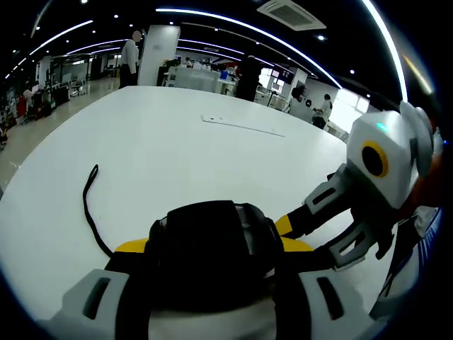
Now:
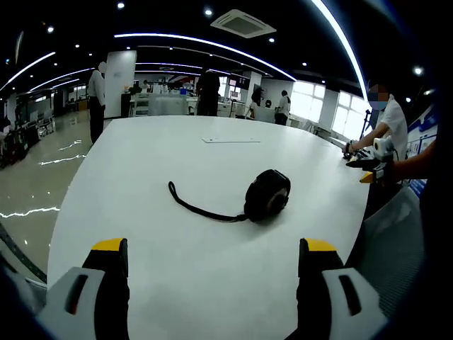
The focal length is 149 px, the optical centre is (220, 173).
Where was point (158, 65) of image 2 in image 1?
[202, 45]
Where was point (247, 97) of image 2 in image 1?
[289, 92]
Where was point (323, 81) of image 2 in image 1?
[367, 95]
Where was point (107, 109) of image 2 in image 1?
[141, 78]
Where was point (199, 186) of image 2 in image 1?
[127, 183]
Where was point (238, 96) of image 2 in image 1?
[279, 89]
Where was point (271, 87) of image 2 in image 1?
[315, 88]
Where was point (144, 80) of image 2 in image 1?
[186, 57]
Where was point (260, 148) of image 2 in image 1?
[279, 144]
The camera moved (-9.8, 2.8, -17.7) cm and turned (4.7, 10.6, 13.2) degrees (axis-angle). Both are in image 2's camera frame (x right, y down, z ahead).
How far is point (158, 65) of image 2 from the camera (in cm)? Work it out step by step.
In image 1: (202, 45)
Lens distortion: too large to triangulate
Depth ≈ 502.2 cm
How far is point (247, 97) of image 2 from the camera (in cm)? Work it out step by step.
In image 1: (289, 92)
Lens distortion: too large to triangulate
Depth ≈ 507.3 cm
